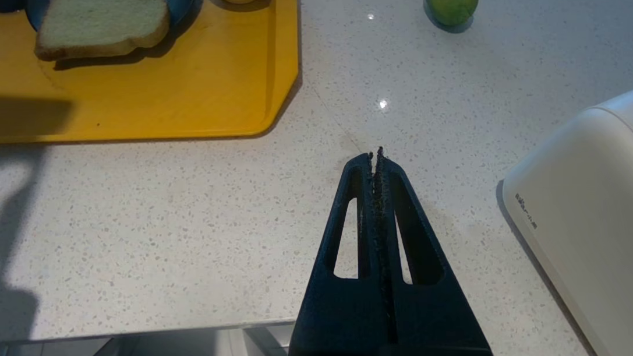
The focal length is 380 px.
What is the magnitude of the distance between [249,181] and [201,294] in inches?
4.66

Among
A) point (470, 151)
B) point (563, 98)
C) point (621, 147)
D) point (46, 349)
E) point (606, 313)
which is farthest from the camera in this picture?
point (563, 98)

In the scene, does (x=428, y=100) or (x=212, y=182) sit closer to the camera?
(x=212, y=182)

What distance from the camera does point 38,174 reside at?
39.2 cm

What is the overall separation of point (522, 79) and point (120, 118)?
476mm

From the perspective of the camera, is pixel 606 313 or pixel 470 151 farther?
pixel 470 151

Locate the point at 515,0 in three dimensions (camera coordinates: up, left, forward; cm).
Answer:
(25.1, -28.0, 51.9)

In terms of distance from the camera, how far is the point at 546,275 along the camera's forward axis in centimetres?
35.5

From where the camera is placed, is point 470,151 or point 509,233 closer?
point 509,233

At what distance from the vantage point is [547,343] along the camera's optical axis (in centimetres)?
33.0

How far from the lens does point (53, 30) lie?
1.405 feet

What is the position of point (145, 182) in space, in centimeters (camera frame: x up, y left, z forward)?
(-0.4, 17.3, 39.0)

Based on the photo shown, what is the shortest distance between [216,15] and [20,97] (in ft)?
0.79

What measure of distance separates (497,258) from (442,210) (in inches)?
2.78

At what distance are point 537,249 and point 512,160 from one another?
0.377 ft

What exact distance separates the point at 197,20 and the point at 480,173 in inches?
15.49

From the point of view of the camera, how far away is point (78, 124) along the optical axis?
414 millimetres

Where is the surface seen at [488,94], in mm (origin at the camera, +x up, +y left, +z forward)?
(102, -209, 447)

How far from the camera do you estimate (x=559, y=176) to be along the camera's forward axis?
27.9 centimetres

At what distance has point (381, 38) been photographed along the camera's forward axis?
0.48 metres

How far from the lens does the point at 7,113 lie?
16.47 inches

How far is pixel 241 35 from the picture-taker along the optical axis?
48.0cm

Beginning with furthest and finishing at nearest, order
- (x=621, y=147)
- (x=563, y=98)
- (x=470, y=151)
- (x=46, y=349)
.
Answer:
(x=563, y=98)
(x=470, y=151)
(x=46, y=349)
(x=621, y=147)
